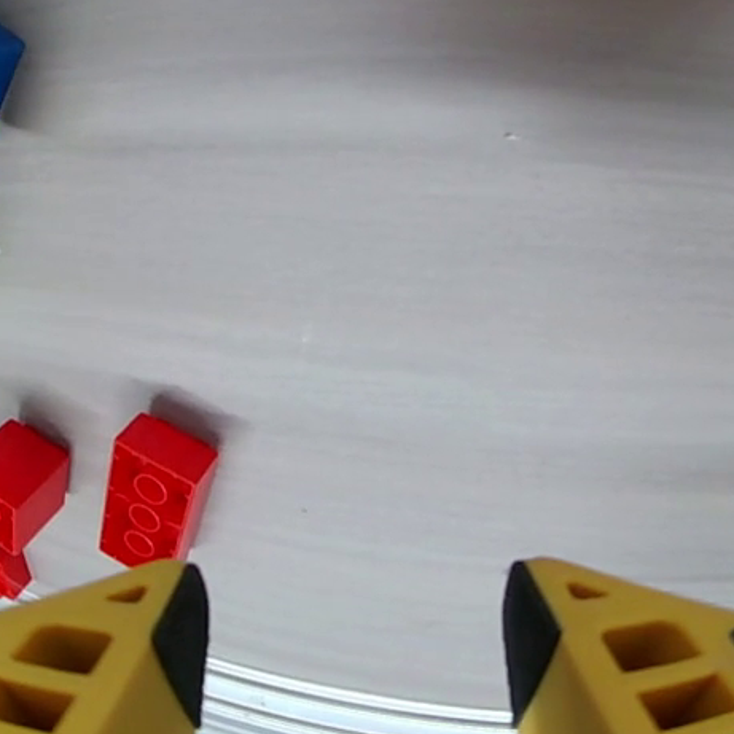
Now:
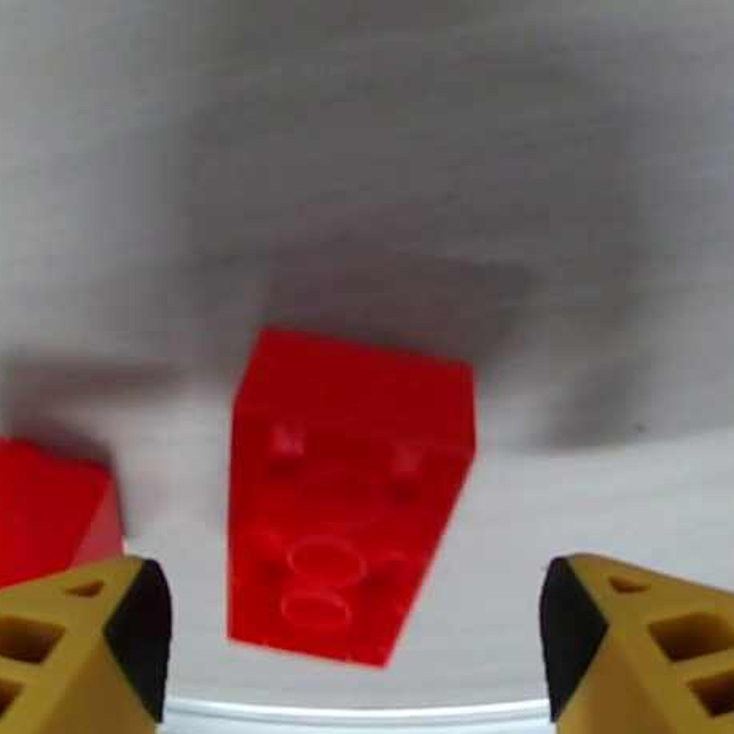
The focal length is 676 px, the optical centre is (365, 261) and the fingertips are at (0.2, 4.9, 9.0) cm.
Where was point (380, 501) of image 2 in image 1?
[164, 494]
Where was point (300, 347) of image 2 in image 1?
[152, 424]
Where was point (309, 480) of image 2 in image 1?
[141, 481]
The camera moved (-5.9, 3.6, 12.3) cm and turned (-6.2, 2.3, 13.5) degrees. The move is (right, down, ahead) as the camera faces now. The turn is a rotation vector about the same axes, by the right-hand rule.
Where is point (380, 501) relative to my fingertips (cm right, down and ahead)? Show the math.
Same point in image 1: (164, 494)
Lens distortion: too large to triangulate
Depth ≈ 8.7 cm
Right of the camera = (x − centre x) × depth ÷ focal length = (380 − 365) × 8.7 ÷ 676 = 0.2 cm
Down from the camera = (y − centre y) × depth ÷ focal length = (501 − 261) × 8.7 ÷ 676 = 3.1 cm
From the fingertips = (right, down, depth) − fingertips = (0.2, 3.1, 8.7) − (0.2, 4.9, 9.0) = (0.0, -1.8, -0.3) cm
Between the fingers? maybe
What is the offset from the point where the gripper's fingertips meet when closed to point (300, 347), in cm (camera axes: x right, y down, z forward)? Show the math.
Same point in image 1: (152, 424)
Lens distortion: too large to triangulate
Depth ≈ 9.4 cm
Right of the camera = (x − centre x) × depth ÷ focal length = (300 − 365) × 9.4 ÷ 676 = -0.9 cm
Down from the camera = (y − centre y) × depth ÷ focal length = (347 − 261) × 9.4 ÷ 676 = 1.2 cm
From the fingertips = (right, down, depth) − fingertips = (-0.9, 1.2, 9.4) − (0.2, 4.9, 9.0) = (-1.1, -3.7, 0.4) cm
Between the fingers? no
